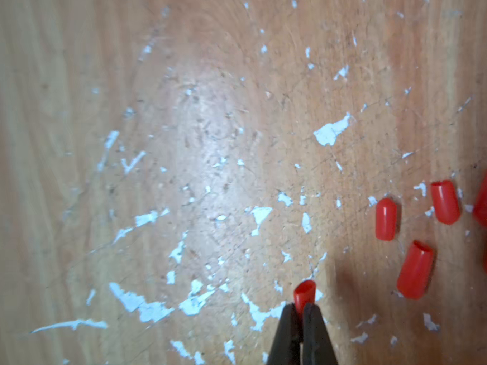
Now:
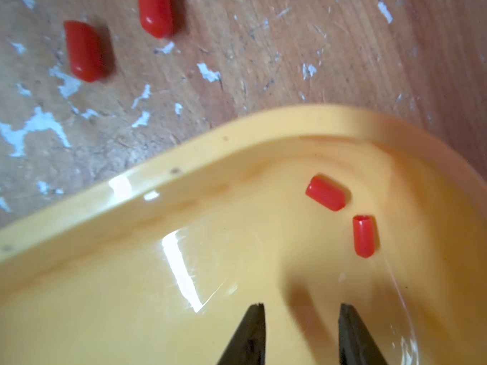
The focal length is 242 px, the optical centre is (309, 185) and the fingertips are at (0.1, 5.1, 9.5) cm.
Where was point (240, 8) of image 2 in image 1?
[479, 283]
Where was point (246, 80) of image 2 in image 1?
[461, 338]
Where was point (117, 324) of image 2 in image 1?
out of view
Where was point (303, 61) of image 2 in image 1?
out of view
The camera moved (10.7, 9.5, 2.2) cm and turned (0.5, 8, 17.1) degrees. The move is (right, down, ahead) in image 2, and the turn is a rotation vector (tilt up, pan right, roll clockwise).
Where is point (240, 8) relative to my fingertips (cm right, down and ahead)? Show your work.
Match in image 1: (479, 283)
Lens distortion: small, but non-square pixels can throw off triangulation
Depth ≈ 10.7 cm
Right of the camera ≈ -3.0 cm
Down from the camera ≈ -7.3 cm
From the fingertips = (right, down, depth) − fingertips = (-3.0, -7.3, 10.7) − (0.1, 5.1, 9.5) = (-3.1, -12.4, 1.2) cm
Between the fingers? no
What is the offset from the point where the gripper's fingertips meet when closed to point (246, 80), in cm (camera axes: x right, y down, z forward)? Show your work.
Match in image 1: (461, 338)
Lens distortion: small
With the camera's turn undone = (461, 338) rotated by (-0.5, -8, -17.1) degrees = (453, 285)
Shift in x = 453 − 246 = 207 px
Pixels from centre = 453 − 309 = 144 px
Depth = (focal length × move right − pixels from centre × move ahead) / shift = (242 × 10.7 − 144 × 2.2) / 207 = (2589.4 − 316.8) / 207 = 2272.6 / 207 = 11.0 cm
Right of the camera ≈ -2.8 cm
Down from the camera ≈ -4.5 cm
From the fingertips = (right, down, depth) − fingertips = (-2.8, -4.5, 11.0) − (0.1, 5.1, 9.5) = (-2.9, -9.6, 1.5) cm
Between the fingers? no
